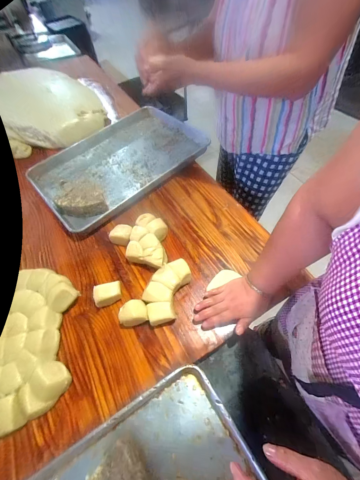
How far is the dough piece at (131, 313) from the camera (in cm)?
48.5
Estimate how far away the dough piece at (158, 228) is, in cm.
60.4
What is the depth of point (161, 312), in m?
0.46
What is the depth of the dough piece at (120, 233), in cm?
61.5
